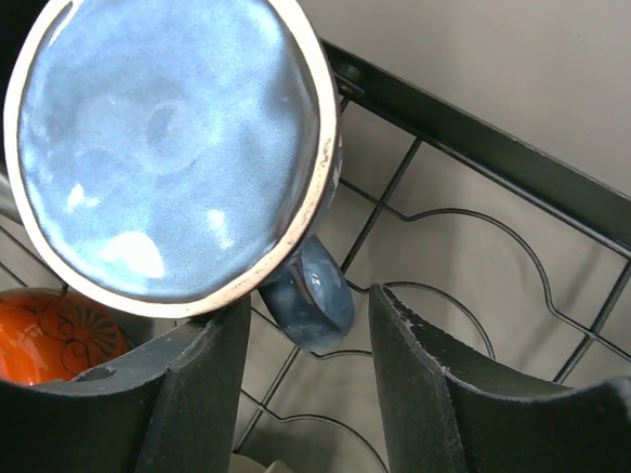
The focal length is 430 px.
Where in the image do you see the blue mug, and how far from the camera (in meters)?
(173, 136), 0.105 meters

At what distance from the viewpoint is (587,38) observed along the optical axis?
0.549ft

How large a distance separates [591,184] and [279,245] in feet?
0.29

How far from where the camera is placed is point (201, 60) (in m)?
0.10

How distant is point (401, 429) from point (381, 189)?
0.347ft

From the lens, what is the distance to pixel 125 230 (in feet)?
0.35

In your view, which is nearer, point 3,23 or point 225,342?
point 225,342

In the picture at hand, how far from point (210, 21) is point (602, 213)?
128 mm

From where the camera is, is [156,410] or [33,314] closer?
[156,410]

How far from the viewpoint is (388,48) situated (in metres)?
0.19

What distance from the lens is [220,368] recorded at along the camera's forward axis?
10.1 centimetres

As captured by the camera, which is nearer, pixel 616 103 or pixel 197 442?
pixel 197 442

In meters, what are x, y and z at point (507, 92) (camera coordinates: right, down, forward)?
(0.081, -0.061, 0.177)

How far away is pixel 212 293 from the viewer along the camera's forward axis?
103 millimetres

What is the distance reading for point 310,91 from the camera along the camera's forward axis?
94mm

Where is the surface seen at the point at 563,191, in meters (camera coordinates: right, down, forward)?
(0.080, -0.015, 0.136)

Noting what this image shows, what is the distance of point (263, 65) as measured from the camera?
0.315 ft

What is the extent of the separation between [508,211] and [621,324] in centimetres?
5.8
